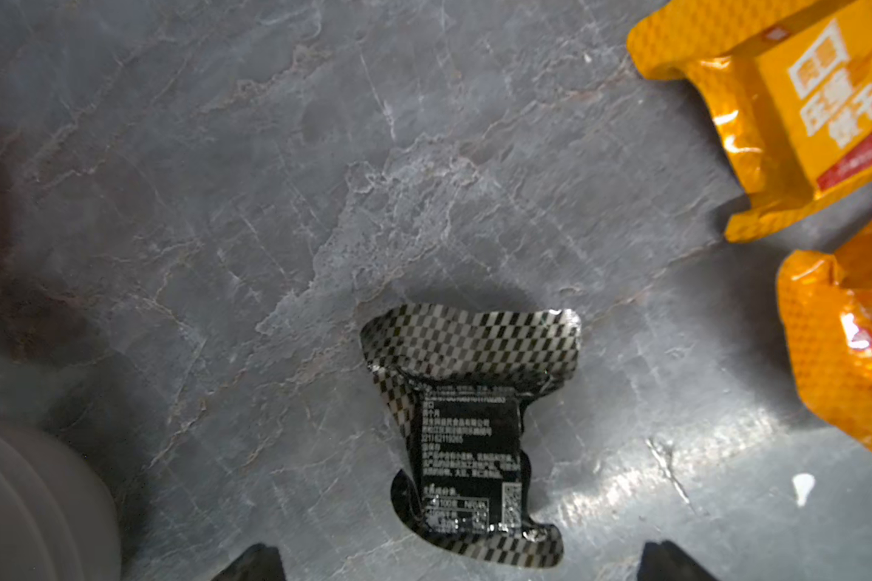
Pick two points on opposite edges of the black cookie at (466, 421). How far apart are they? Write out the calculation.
Physical size ≈ 7.6 cm
Edge pixels: (461, 554), (471, 312)
Apparent size = √((471 - 461)² + (554 - 312)²) = 242 px
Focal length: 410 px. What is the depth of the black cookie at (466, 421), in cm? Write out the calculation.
Distance = focal length × physical size / apparent size = 410 × 7.6 / 242 = 12.9 cm
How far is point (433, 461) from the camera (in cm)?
13.0
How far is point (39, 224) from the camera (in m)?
0.156
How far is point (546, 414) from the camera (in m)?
0.144
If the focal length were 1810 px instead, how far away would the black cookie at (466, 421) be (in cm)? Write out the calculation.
Distance = focal length × physical size / apparent size = 1810 × 7.6 / 242 = 56.8 cm
